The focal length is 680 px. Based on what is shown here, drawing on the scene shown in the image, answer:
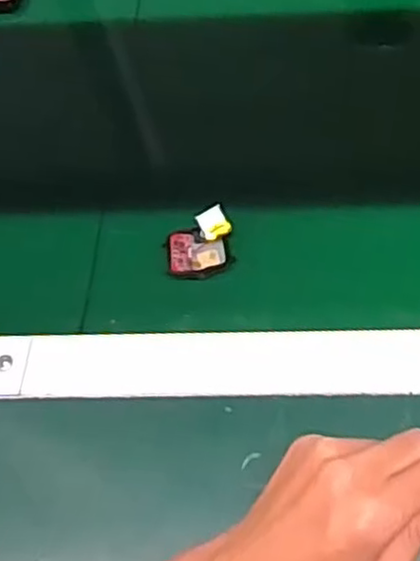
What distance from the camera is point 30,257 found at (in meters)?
0.492

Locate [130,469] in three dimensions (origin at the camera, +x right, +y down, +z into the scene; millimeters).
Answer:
(-45, 109, 425)

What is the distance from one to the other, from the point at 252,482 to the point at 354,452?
0.272 ft

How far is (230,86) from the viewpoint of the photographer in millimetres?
854

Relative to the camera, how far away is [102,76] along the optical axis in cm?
82.3

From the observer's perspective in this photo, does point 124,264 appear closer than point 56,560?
No

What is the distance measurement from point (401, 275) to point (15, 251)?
26.9 cm

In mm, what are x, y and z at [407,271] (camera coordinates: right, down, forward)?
(132, -6, 444)

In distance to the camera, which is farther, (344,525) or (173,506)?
(173,506)

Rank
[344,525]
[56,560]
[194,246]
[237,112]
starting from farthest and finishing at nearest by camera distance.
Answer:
[237,112] > [194,246] > [56,560] > [344,525]

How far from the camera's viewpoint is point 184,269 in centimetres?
47.7

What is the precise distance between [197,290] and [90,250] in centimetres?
8.5

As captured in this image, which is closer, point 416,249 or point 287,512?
point 287,512

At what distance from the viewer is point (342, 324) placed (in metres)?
0.453

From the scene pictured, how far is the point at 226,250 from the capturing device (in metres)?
0.482

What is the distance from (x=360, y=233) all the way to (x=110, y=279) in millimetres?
177

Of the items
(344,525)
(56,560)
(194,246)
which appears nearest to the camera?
(344,525)

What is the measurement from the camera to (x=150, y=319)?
0.475m

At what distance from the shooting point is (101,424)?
0.438m

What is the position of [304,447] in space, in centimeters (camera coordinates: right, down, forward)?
(5.1, 8.7, 37.0)

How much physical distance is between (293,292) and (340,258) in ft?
0.128

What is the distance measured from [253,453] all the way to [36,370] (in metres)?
0.151

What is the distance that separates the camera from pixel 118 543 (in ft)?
1.343
